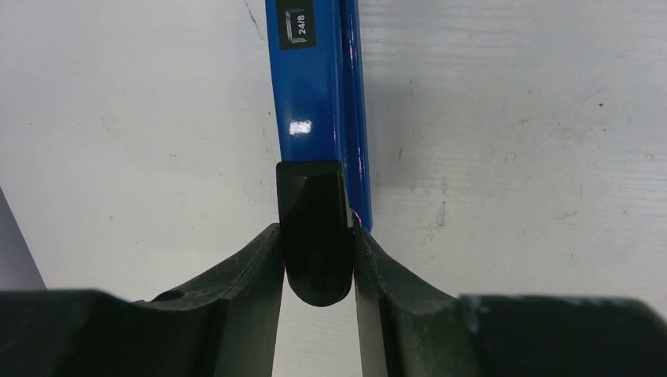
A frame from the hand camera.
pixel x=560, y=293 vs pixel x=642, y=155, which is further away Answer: pixel x=560, y=293
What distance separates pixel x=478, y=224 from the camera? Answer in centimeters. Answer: roughly 17.5 cm
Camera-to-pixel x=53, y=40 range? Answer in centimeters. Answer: roughly 17.5 cm
